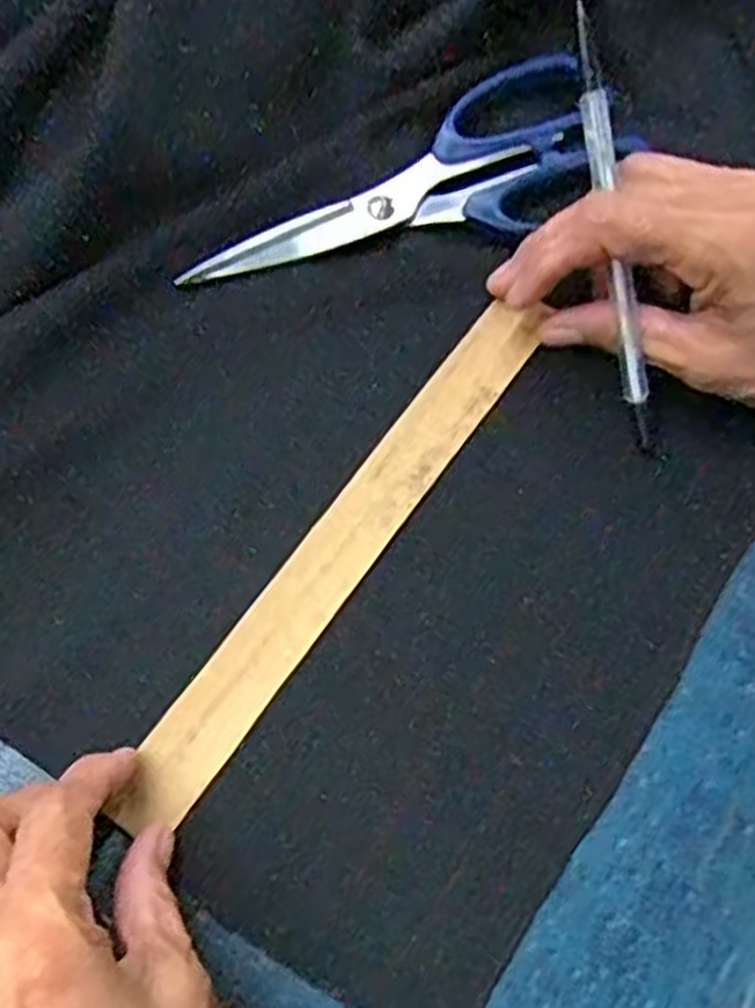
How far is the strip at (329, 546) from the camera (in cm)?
31.4
